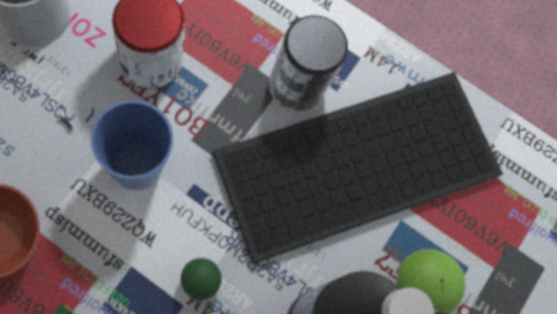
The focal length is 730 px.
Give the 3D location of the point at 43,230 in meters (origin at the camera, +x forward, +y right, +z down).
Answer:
(0.766, -0.250, 0.079)

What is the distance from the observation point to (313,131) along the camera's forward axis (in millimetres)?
820

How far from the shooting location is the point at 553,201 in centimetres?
85.8

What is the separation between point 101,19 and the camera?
0.83m

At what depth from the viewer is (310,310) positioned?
0.65m

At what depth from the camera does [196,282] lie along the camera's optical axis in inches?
28.94

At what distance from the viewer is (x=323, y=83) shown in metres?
0.76

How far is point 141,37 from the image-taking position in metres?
0.72

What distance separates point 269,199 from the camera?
79.3 cm

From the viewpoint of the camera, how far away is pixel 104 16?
837 millimetres
